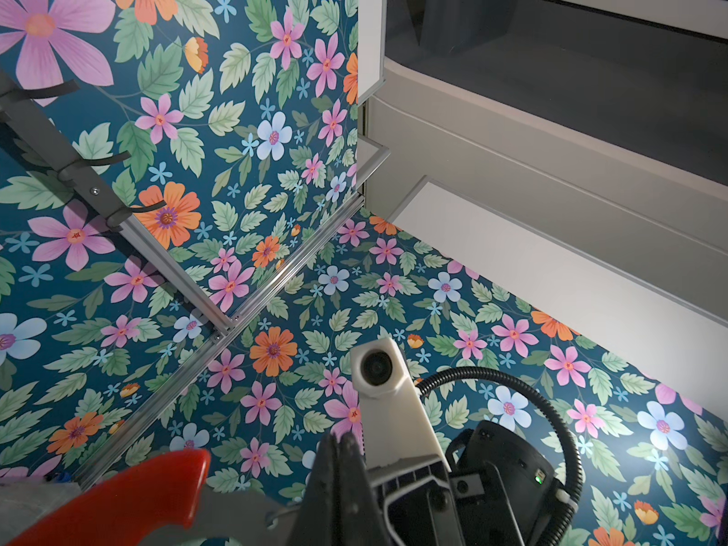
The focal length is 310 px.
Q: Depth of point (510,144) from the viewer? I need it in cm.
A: 173.7 cm
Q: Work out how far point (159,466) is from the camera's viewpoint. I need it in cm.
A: 13.9 cm
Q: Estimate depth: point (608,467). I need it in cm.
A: 65.3 cm
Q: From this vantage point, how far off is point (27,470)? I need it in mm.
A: 488 mm
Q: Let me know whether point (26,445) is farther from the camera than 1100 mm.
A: no
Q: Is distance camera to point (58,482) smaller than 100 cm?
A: yes
